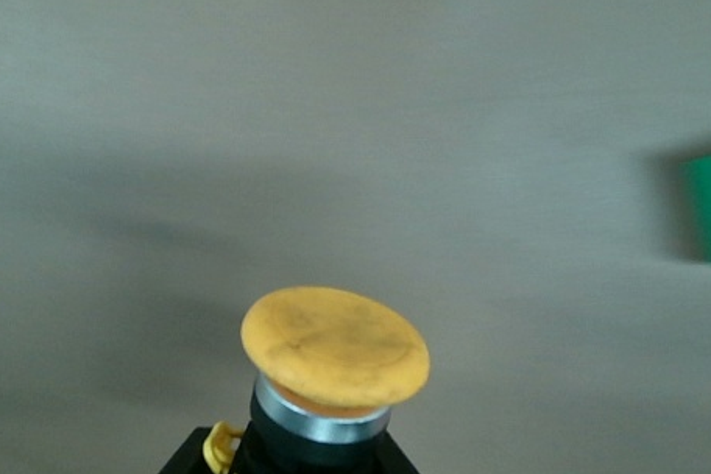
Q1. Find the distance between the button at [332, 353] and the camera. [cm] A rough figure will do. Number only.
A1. 12

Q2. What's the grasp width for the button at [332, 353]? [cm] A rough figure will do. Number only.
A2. 4

